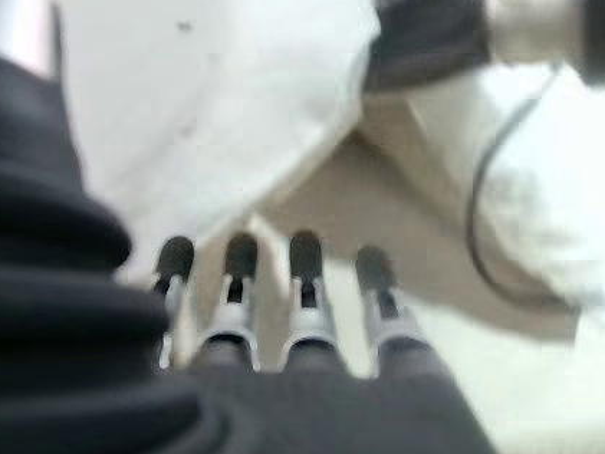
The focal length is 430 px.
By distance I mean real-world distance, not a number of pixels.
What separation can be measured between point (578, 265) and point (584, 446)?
0.554 feet

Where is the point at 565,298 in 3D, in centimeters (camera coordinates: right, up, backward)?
(24.7, -6.7, -44.2)

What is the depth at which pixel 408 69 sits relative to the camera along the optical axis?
18.7cm

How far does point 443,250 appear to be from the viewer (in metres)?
0.415

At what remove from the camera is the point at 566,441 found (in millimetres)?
432

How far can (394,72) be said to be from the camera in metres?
0.190

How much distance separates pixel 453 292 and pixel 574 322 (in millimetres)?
125

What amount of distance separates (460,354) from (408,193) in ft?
0.522

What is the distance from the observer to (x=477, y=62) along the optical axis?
0.179 metres

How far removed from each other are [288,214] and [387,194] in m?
0.099

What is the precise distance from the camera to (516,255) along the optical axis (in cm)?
41.4

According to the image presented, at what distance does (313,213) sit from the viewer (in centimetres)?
35.9

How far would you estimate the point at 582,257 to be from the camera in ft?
1.451

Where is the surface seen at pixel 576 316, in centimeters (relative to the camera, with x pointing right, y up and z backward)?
(26.3, -8.7, -45.1)

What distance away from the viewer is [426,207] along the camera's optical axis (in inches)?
15.90

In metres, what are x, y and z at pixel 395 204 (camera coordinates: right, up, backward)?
(0.082, 0.020, -0.394)

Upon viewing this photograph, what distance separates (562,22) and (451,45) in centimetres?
3.7
